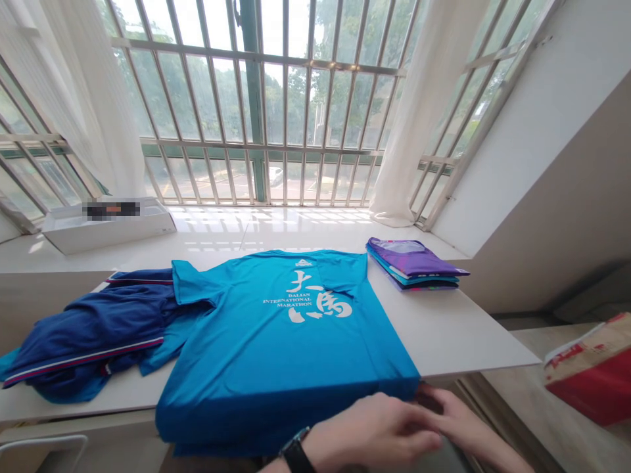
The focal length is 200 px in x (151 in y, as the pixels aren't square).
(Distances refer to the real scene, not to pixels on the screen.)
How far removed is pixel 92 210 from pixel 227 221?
2.016 feet

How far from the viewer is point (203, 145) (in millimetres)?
991

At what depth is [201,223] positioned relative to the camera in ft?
4.332

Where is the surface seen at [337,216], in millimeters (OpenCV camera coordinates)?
(129, -150, 1194)

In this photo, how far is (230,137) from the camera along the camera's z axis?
1.011 m

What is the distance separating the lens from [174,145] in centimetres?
98.3

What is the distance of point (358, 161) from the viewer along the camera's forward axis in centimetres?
115.2

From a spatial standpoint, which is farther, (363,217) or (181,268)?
(363,217)

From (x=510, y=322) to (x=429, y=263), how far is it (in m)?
1.294

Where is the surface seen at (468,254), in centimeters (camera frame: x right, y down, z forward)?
(62.6, 10.0, 84.3)

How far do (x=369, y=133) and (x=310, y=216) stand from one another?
653mm

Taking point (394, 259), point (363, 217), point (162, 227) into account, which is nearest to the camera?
point (394, 259)

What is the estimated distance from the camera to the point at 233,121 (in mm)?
1010

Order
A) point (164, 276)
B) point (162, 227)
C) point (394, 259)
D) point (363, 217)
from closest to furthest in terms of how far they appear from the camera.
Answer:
point (164, 276) → point (394, 259) → point (162, 227) → point (363, 217)

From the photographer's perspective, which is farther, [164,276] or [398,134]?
[398,134]

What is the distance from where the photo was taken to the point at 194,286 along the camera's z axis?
44.6 centimetres

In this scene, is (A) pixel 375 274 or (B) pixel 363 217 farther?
(B) pixel 363 217

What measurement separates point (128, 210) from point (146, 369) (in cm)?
129.7

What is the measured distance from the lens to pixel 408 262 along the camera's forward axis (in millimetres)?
533

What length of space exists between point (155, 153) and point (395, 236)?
1327 mm

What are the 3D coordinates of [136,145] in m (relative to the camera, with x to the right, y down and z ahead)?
(-0.775, -0.521, 0.863)

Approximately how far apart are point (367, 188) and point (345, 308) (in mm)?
1028

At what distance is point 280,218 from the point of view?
131.4cm
